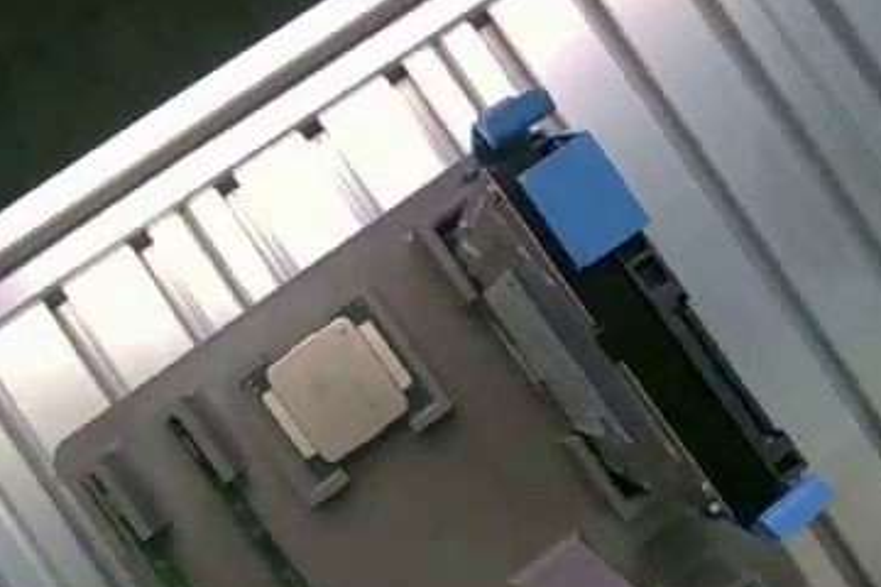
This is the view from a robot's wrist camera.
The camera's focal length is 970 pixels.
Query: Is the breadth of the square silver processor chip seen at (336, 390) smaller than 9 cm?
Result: Yes
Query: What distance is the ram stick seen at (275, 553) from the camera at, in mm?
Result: 362 mm
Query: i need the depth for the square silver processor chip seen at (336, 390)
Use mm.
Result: 353 mm
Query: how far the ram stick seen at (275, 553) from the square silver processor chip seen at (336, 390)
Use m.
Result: 0.067 m
